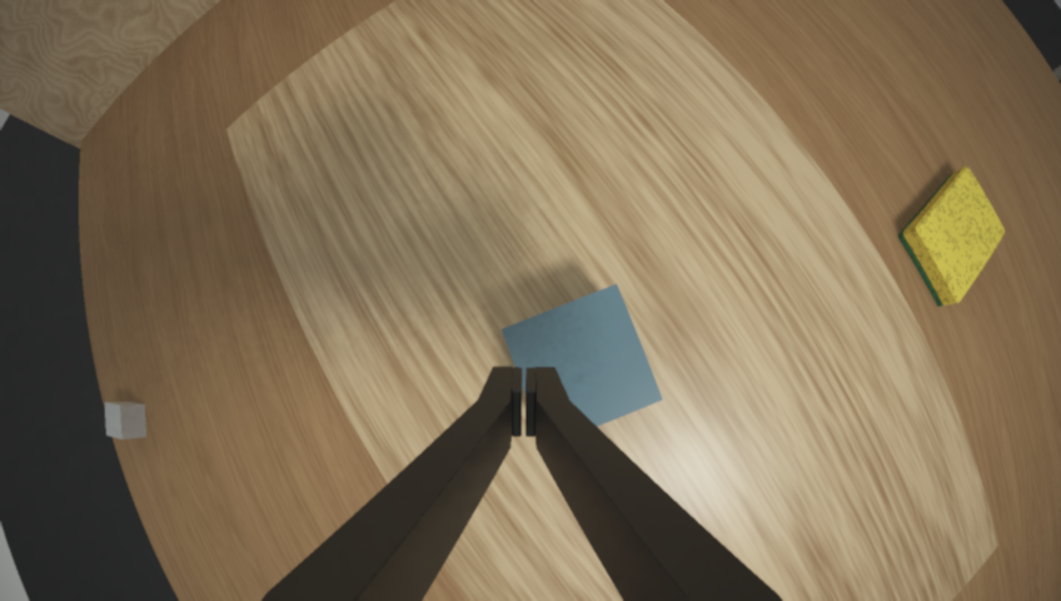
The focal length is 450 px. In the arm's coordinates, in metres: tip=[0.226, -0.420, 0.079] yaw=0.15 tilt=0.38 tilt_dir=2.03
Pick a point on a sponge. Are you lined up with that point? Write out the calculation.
Sponge: at (952, 237)
Where the gripper would land: (547, 378)
Error right in the picture ≈ 0.290 m
Error up in the picture ≈ 0.084 m
Picture right, in the arm's axes = (cos(yaw), sin(yaw)) = (cos(0.15), sin(0.15)) = (0.989, 0.149)
Picture up, in the arm's axes = (-sin(yaw), cos(yaw)) = (-0.149, 0.989)
Move = error right × picture right + error up × picture up = 0.290 × (0.989, 0.149) + 0.084 × (-0.149, 0.989) = (0.274, 0.126) m
Target = tip + move = (0.226, -0.420) + (0.274, 0.126) = (0.500, -0.294) m
Distance to move = √(0.274² + 0.126²) = 0.302 m
Lined up (within 0.02 m)? 0.302 ≥ 0.02, so no
